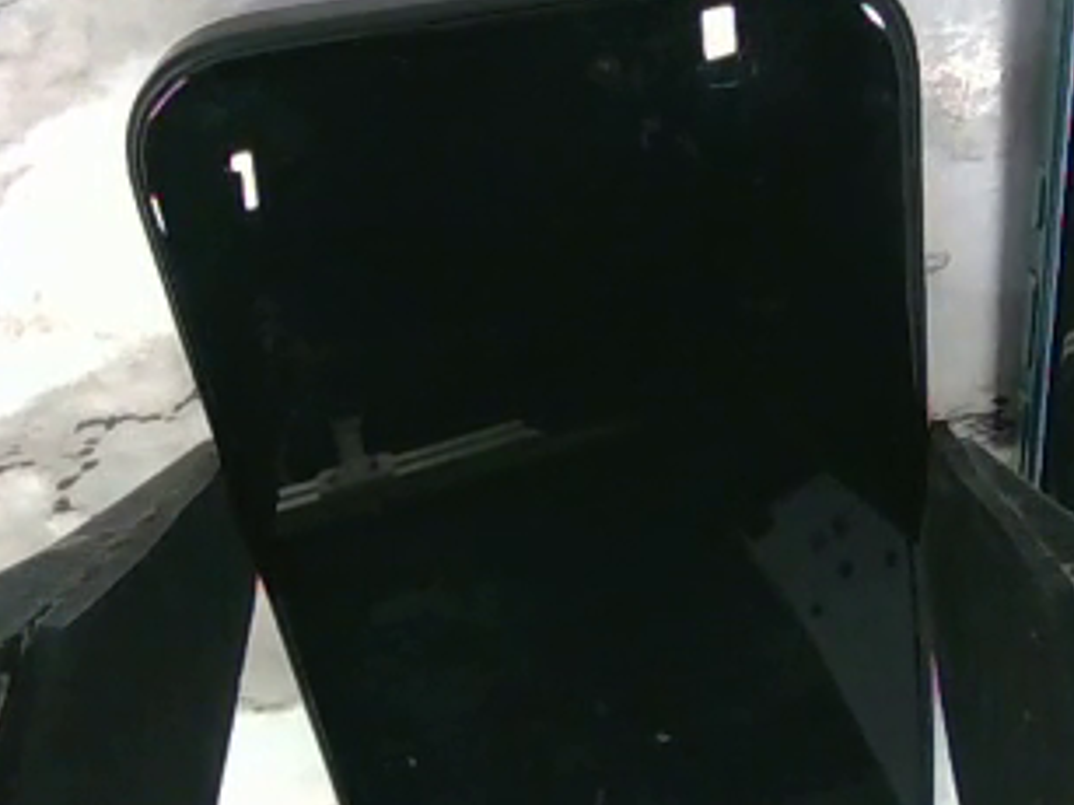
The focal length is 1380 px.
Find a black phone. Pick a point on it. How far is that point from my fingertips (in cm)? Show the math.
Where the fingertips would meet: at (593, 473), depth ≈ 14.9 cm
Black phone: at (537, 355), depth ≈ 13.4 cm
Forward = object depth - fingertip depth = 13.4 - 14.9 = -1.5 cm
Right of the fingertips ≈ -0.5 cm
Down from the fingertips ≈ -1.3 cm
Distance = √(forward² + right² + down²) = √((-1.5)² + (-0.5)² + (-1.3)²) = 2.0 cm
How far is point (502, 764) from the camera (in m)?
0.157
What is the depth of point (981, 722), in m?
0.121
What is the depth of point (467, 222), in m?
0.127
